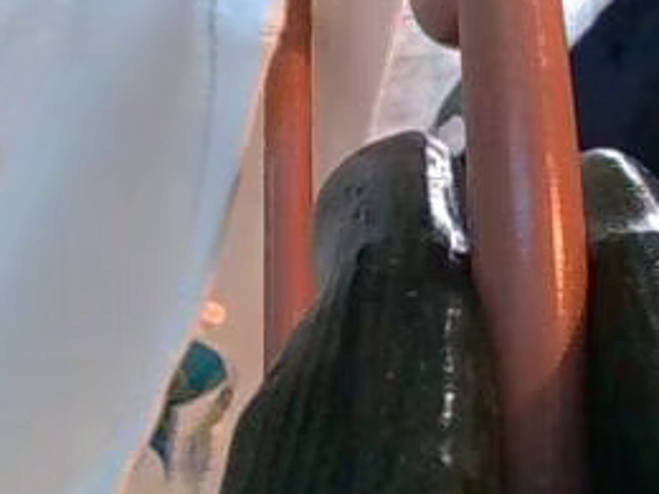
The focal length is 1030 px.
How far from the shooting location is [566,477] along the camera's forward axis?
0.209 ft

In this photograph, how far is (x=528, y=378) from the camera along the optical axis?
6.5cm

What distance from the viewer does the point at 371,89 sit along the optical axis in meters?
0.15

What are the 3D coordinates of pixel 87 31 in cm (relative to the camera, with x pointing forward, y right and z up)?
(18.5, -4.3, 3.9)

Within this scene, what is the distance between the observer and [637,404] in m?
0.06

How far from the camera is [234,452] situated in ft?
0.21

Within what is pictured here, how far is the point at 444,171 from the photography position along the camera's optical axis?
0.255 ft

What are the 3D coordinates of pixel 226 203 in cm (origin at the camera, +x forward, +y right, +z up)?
(15.1, -1.5, 0.6)

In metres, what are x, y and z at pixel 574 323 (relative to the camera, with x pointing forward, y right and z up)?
(0.066, 0.016, -0.005)

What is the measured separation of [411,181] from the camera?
0.07m

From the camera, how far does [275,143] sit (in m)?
0.14

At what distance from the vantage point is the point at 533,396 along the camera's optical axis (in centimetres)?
6.5
